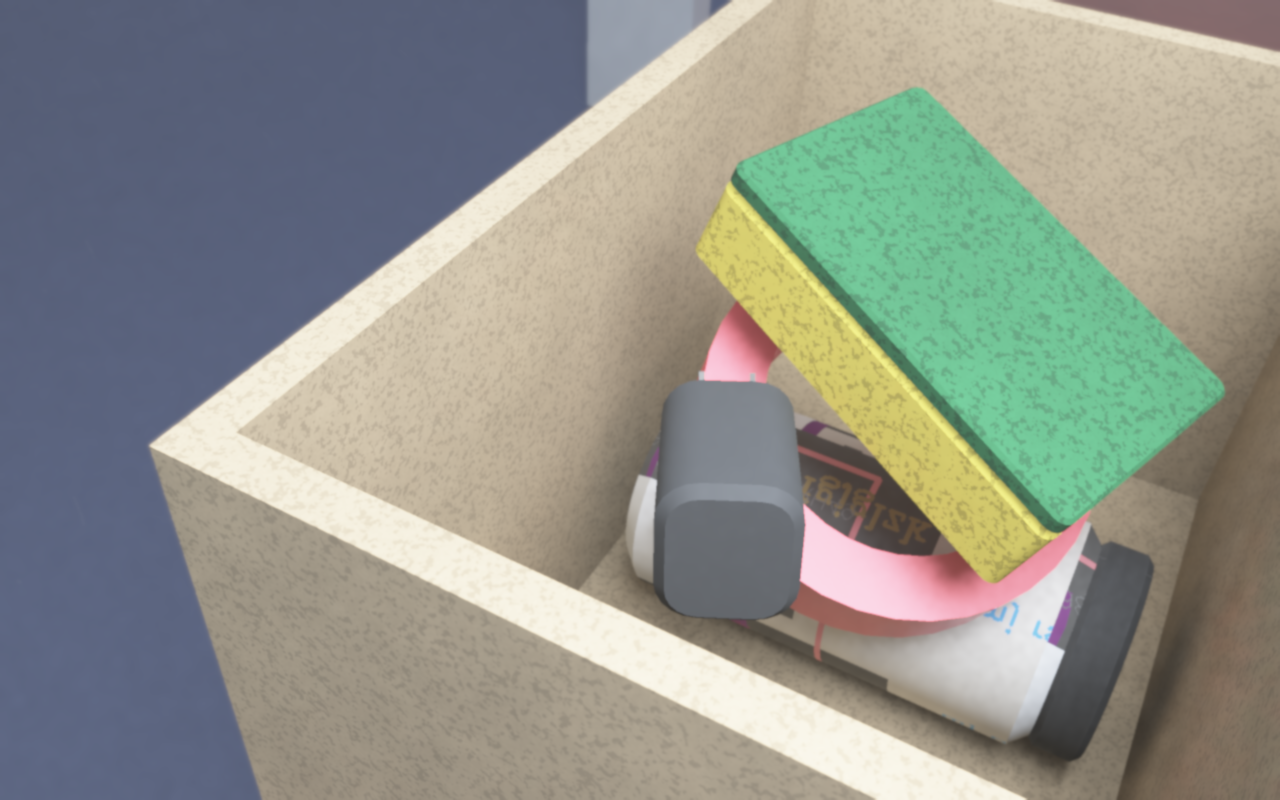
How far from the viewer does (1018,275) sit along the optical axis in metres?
0.288

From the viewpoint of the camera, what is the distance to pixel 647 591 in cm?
40.7

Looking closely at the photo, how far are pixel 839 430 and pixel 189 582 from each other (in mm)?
1098

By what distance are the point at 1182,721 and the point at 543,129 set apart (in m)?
1.933

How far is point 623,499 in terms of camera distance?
0.415 meters

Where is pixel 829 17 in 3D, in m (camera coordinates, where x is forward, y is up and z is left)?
(0.414, 0.134, -0.066)

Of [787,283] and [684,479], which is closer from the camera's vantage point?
[684,479]

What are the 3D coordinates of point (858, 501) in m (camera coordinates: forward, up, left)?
(0.347, -0.030, -0.064)

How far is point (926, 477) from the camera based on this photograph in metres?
0.275

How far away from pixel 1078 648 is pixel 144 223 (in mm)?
1790

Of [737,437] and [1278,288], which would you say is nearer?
[737,437]

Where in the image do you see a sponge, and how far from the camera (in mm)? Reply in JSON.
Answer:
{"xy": [953, 324], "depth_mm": 273}

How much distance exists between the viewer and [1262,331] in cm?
40.1

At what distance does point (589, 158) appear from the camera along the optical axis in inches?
11.91

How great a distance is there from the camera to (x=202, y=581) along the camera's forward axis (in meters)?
0.234

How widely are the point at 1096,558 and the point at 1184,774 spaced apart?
0.290 ft

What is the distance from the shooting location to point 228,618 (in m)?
0.238

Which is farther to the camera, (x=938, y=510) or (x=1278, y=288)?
(x=1278, y=288)
